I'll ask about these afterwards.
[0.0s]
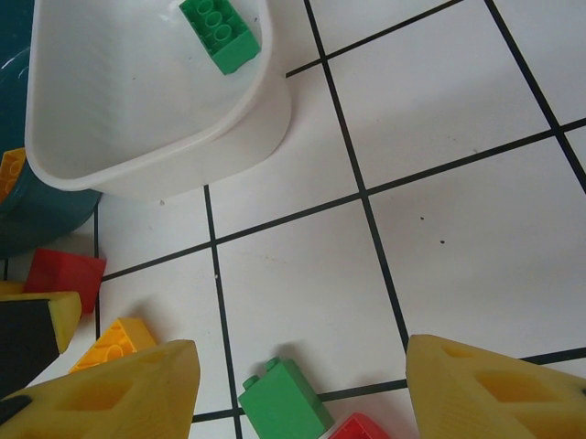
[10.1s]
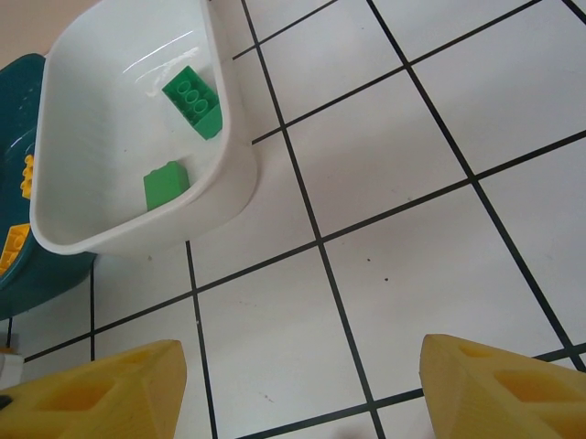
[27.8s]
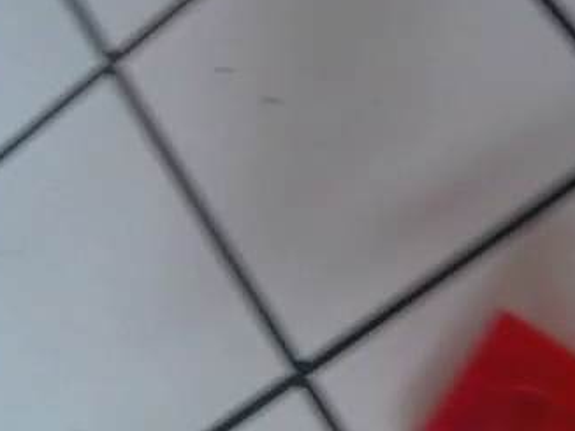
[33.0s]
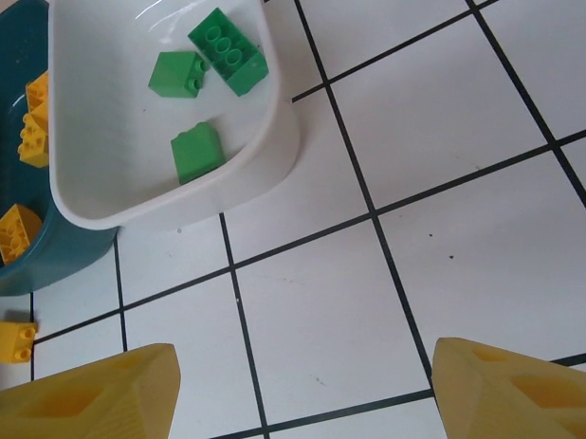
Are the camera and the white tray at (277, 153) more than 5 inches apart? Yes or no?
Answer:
yes
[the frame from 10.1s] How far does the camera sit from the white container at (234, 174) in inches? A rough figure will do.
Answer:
approximately 9 inches
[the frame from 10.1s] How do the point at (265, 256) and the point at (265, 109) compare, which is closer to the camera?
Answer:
the point at (265, 256)
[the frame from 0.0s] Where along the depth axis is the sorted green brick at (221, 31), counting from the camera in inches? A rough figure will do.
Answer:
approximately 10 inches
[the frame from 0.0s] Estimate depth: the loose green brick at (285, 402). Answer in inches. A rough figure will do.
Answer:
approximately 7 inches
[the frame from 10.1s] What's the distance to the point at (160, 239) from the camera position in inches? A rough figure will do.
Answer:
approximately 10 inches
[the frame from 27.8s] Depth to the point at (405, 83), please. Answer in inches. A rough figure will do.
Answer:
approximately 7 inches
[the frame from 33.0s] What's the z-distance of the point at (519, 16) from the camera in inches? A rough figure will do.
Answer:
approximately 9 inches
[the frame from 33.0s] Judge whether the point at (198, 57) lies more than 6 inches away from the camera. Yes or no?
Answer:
yes
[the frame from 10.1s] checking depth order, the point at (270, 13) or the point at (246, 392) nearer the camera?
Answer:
the point at (246, 392)
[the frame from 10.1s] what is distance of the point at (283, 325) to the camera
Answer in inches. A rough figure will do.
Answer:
approximately 9 inches
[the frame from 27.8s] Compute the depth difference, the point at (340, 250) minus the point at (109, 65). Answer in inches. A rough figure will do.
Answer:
approximately -1 inch
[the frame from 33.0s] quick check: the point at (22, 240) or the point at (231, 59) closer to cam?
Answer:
the point at (231, 59)
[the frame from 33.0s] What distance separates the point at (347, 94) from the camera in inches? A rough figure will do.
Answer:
approximately 10 inches
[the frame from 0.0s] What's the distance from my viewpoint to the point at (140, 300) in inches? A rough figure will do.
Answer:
approximately 10 inches
